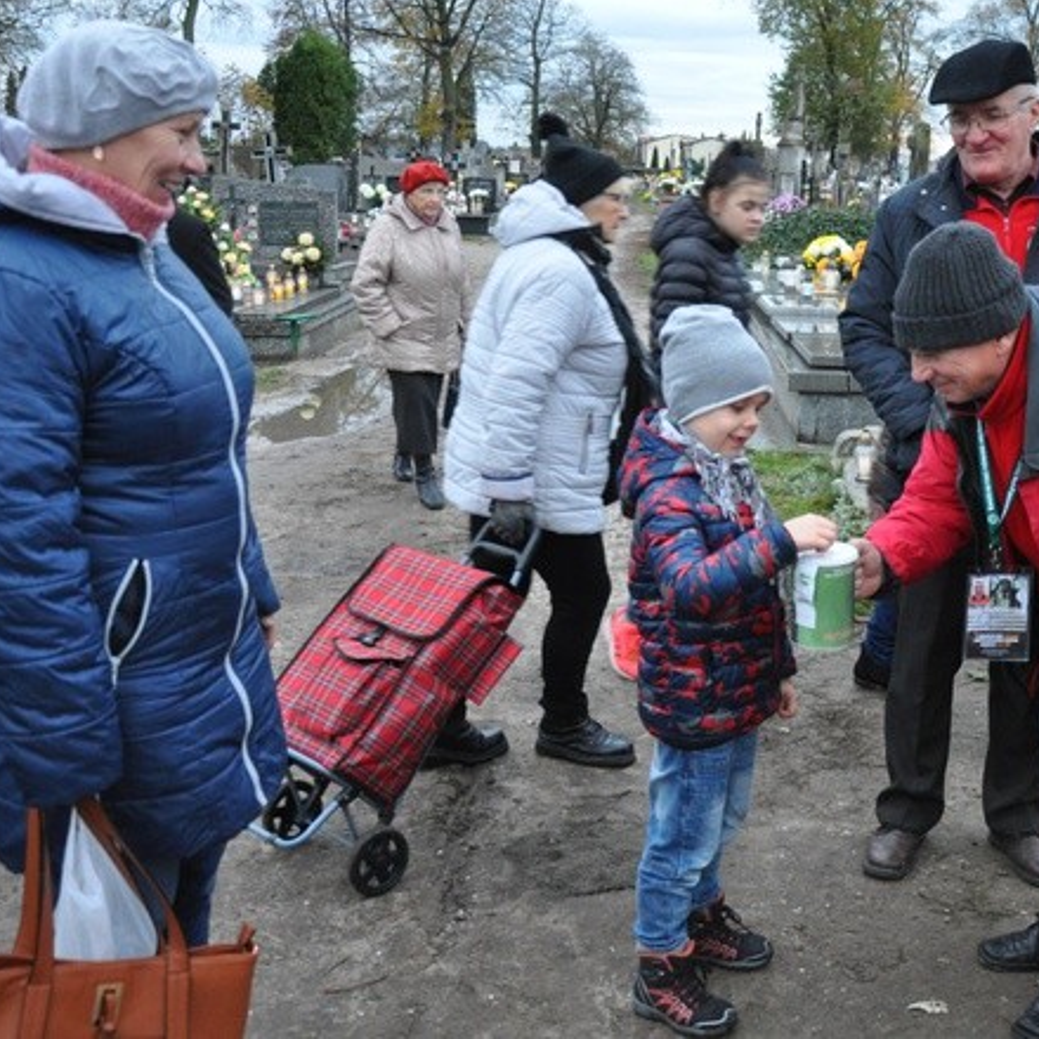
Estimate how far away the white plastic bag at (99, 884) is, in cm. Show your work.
Opposite edges: (76, 807), (76, 961)
True size ≈ 22.9 cm
Apparent size = 961 - 807 = 154 px
Focal length ≈ 1350 px
Distance = focal length × true size / apparent size = 1350 × 22.9 / 154 = 200.7 cm
